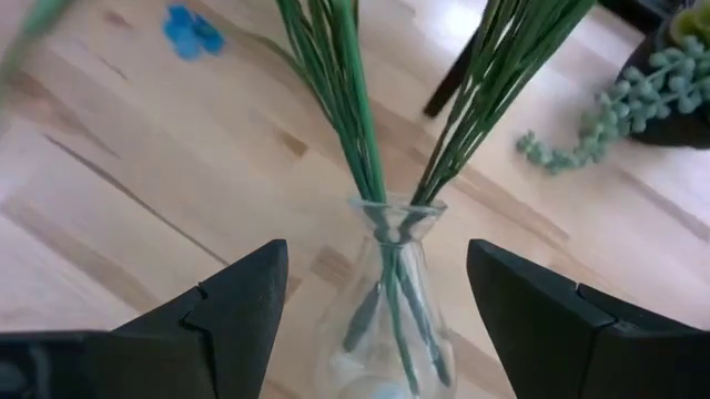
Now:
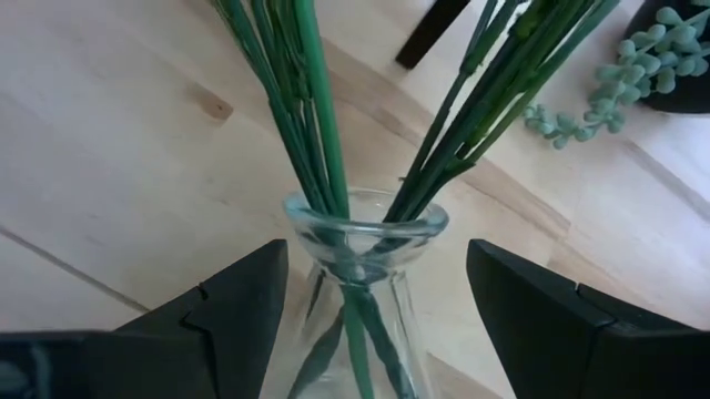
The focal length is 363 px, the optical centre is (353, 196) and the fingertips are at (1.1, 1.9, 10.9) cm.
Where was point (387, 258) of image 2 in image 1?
[411, 227]
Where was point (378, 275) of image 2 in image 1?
[405, 238]
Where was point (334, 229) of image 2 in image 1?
[377, 208]
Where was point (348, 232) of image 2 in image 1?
[386, 210]
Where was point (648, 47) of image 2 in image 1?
[620, 97]
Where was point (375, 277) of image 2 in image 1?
[403, 240]
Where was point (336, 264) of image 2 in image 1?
[377, 230]
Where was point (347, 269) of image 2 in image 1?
[385, 235]
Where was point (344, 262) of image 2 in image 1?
[383, 229]
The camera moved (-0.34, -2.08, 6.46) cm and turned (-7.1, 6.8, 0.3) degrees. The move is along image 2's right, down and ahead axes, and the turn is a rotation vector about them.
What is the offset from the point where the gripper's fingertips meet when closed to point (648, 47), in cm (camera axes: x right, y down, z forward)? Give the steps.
In image 1: (620, 97)
Lens distortion: small
Without the rotation = (620, 97) rotated by (7.1, -6.8, -0.3) degrees = (567, 55)
Disparity in x = 567 - 648 = -81 px
Pixels from centre = 567 - 353 = 214 px
Depth = (focal length × move right - pixels from centre × move ahead) / disparity = (363 × (-0.34) - 214 × 6.46) / (-81) = (-123.42 - 1382.44) / (-81) = -1505.86 / (-81) = 18.6 cm
Right of the camera ≈ 15.4 cm
Down from the camera ≈ -7.7 cm
From the fingertips = (right, down, depth) - fingertips = (15.4, -7.7, 18.6) - (1.1, 1.9, 10.9) = (14.3, -9.6, 7.7) cm
Would closing now pinch that exact spot? no
